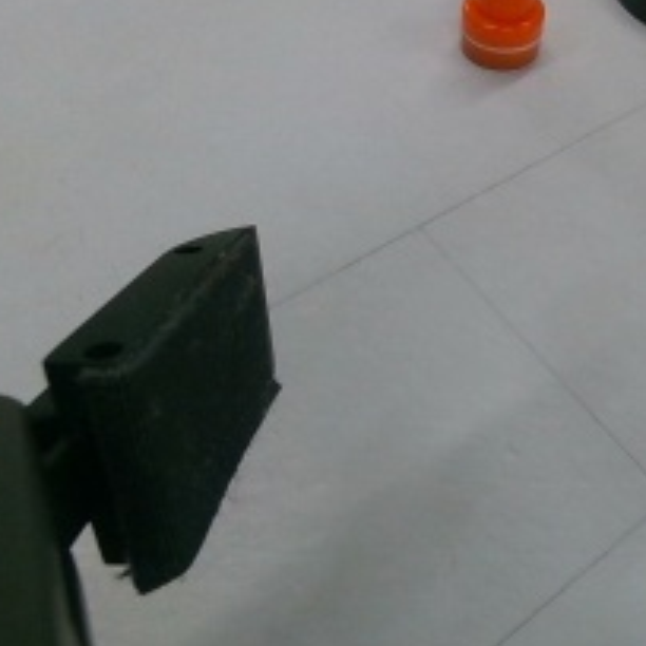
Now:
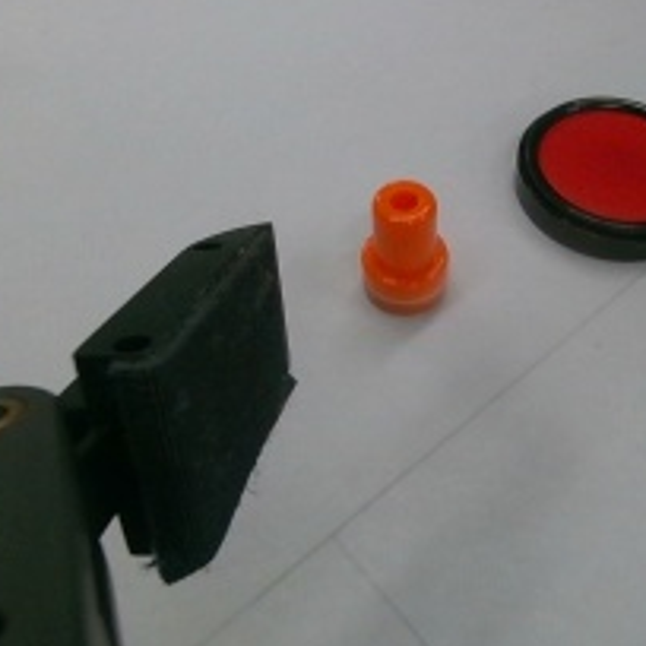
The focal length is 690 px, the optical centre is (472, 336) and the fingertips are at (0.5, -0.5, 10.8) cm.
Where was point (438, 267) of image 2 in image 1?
[535, 21]
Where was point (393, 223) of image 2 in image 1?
out of view
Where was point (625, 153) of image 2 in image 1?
out of view
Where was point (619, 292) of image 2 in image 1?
out of view
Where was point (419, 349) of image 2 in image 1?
[510, 97]
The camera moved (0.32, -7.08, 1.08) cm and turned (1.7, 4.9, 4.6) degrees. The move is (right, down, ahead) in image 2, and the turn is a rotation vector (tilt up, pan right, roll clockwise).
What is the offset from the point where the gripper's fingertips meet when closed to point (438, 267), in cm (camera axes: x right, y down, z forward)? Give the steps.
Same point in image 1: (535, 21)
Lens distortion: small
With the camera's turn undone = (535, 21) rotated by (-1.7, -4.9, -4.6) degrees = (451, 45)
Shift in y = 45 - 267 = -222 px
Pixels from centre = 45 - 336 = -291 px
Depth = (focal length * move down - pixels from centre * move ahead) / shift = (690 * (-7.08) - (-291) * 1.08) / (-222) = (-4885.2 - (-314.28)) / (-222) = -4570.92 / (-222) = 20.6 cm
Right of the camera = (x - centre x) * depth / focal length = (438 - 472) * 20.6 / 690 = -1.0 cm
Down from the camera = (y - centre y) * depth / focal length = (267 - 336) * 20.6 / 690 = -2.1 cm
Offset = (right, down, depth) - fingertips = (-1.0, -2.1, 20.6) - (0.5, -0.5, 10.8) = (-1.5, -1.6, 9.8) cm
Between the fingers? no
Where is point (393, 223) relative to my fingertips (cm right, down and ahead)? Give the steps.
Same point in image 1: out of view, so can't triangulate
Depth by eye: about 18.3 cm
Right of the camera = (x - centre x) * depth / focal length = (393 - 472) * 18.3 / 690 = -2.1 cm
Down from the camera = (y - centre y) * depth / focal length = (223 - 336) * 18.3 / 690 = -3.0 cm
Offset = (right, down, depth) - fingertips = (-2.1, -3.0, 18.3) - (0.5, -0.5, 10.8) = (-2.6, -2.5, 7.5) cm
Between the fingers? no
